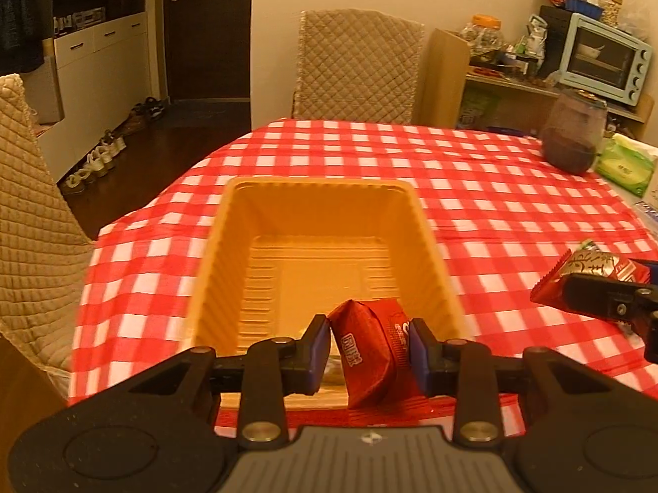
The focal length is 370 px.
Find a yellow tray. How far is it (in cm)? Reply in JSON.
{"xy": [293, 249], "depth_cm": 41.9}
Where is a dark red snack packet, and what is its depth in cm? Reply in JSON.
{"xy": [594, 262], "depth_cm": 17.5}
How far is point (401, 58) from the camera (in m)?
1.210
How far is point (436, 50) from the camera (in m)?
1.325
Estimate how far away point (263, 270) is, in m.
0.388
